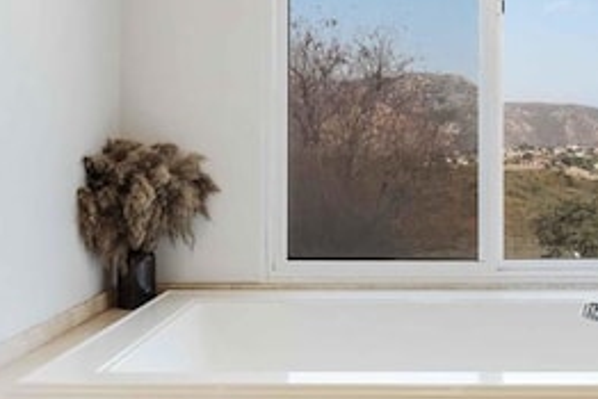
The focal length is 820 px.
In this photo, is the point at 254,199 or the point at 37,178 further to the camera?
the point at 254,199

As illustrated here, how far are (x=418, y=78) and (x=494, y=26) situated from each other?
29cm

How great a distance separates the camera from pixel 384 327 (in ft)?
7.97

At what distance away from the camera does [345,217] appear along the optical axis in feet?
8.65

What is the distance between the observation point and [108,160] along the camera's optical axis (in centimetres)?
242

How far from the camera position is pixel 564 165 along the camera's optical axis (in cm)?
254

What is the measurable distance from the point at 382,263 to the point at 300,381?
1017mm

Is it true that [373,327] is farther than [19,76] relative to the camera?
Yes

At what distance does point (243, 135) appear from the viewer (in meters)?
2.60

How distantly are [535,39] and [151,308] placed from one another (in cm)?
142

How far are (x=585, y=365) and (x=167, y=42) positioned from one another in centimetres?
160

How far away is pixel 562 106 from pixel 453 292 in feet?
2.26

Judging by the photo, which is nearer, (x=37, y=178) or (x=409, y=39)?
(x=37, y=178)

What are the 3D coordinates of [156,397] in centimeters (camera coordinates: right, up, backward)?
(-27, -38, -167)

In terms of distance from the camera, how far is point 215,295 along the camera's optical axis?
2556 millimetres

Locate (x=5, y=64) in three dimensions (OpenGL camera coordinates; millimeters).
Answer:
(-642, 303, -1924)

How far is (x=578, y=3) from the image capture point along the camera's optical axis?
250 cm

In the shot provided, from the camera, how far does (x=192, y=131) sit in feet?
8.58

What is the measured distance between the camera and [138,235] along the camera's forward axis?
7.92 feet

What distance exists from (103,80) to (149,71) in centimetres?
17

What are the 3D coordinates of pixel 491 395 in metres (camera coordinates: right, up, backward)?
(0.37, -0.38, -1.56)
